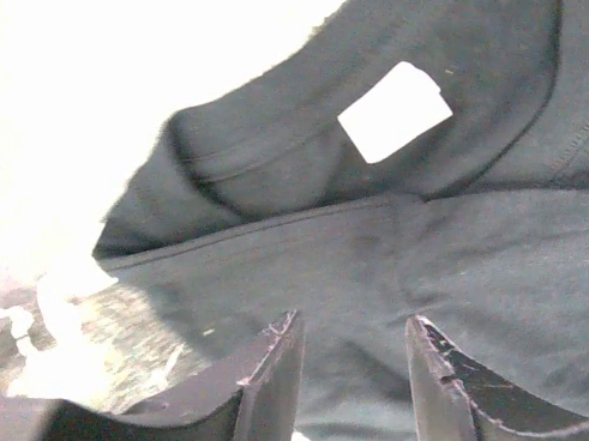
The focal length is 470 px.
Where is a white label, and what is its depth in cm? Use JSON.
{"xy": [402, 106], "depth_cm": 17.3}
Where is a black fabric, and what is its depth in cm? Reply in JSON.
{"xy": [559, 225], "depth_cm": 18.7}
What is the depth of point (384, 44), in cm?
16.6
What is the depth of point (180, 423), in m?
0.063
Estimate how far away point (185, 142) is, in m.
0.183
